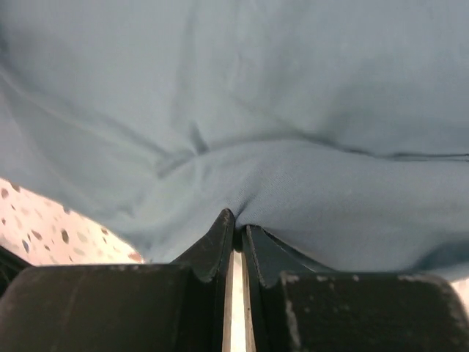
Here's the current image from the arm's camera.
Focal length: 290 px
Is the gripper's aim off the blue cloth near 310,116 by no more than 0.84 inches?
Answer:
No.
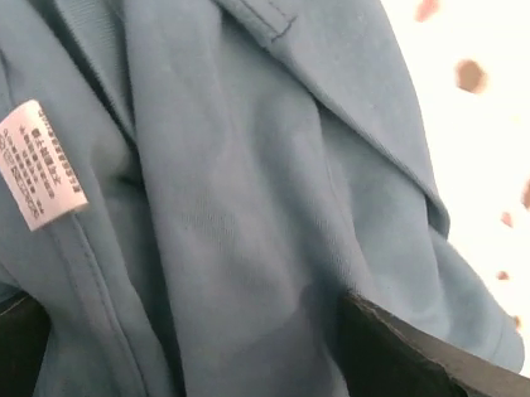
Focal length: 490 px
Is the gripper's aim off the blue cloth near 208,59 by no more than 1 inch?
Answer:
No.
